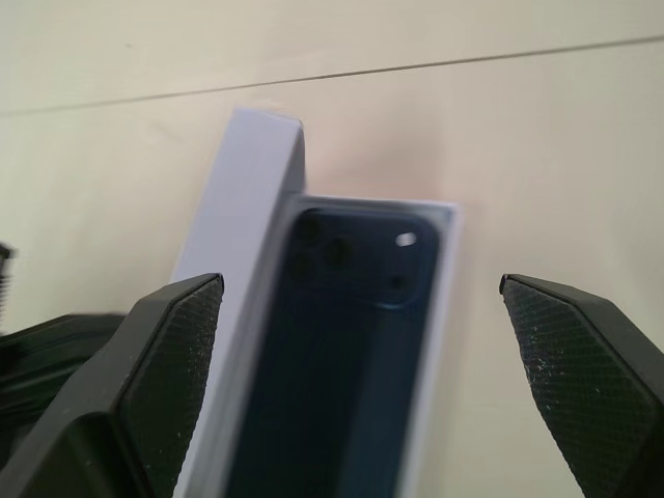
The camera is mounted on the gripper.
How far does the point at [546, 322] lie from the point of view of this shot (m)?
Maybe 0.084 meters.
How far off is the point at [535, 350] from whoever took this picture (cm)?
Roughly 8.8 centimeters.
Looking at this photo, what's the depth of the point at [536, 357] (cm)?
It's 8.8 centimeters away.
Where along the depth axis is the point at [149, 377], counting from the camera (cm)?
About 6.2 centimeters from the camera.
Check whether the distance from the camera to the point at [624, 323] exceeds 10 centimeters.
nope
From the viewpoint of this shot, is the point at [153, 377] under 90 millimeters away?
yep
